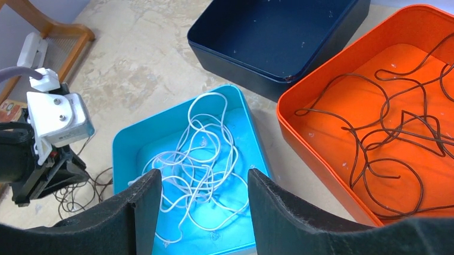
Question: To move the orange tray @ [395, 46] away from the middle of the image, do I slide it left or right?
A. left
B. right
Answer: B

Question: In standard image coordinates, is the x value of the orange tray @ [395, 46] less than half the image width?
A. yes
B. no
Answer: B

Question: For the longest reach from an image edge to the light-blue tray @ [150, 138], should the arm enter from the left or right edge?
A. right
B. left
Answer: A

